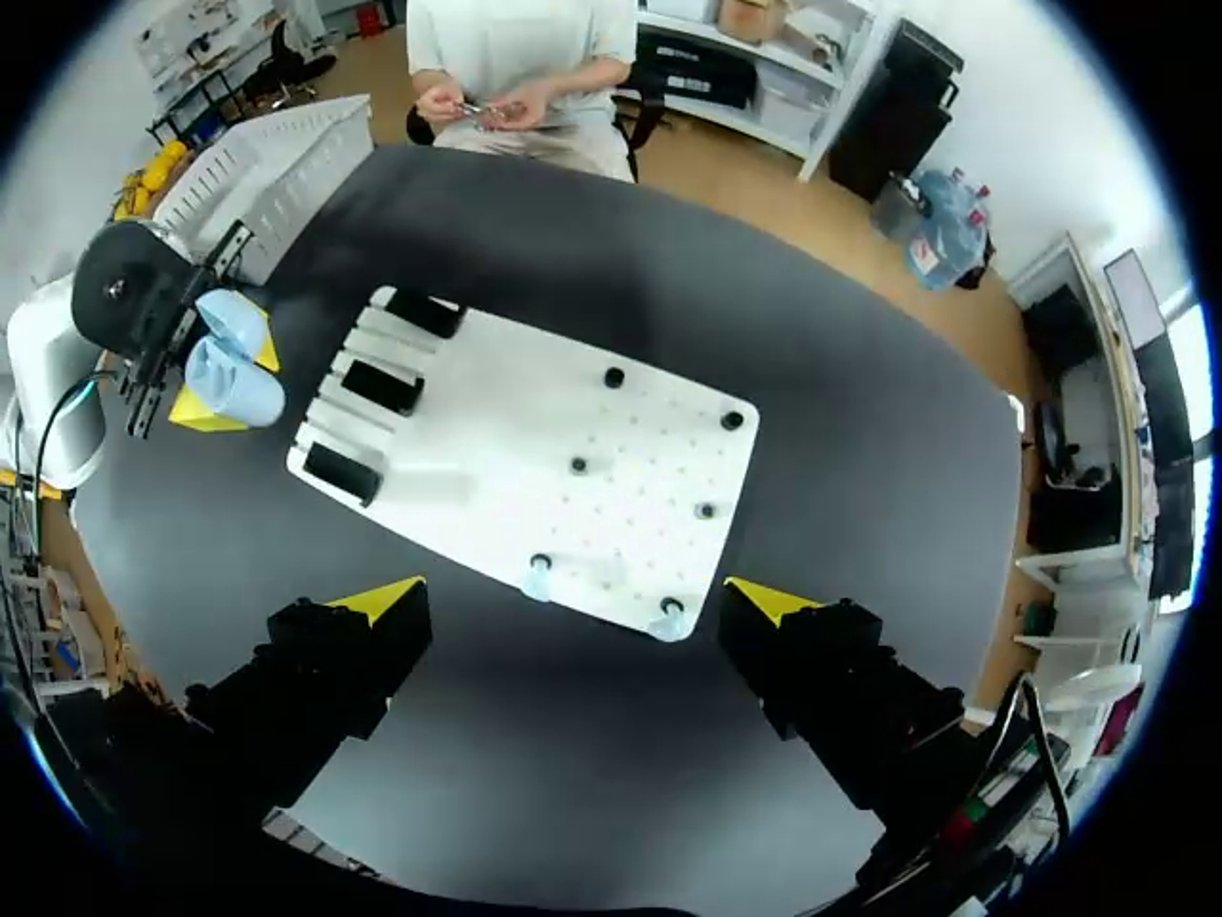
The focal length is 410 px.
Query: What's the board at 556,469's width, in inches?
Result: 6 inches.
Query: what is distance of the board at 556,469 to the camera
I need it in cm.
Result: 24 centimeters.
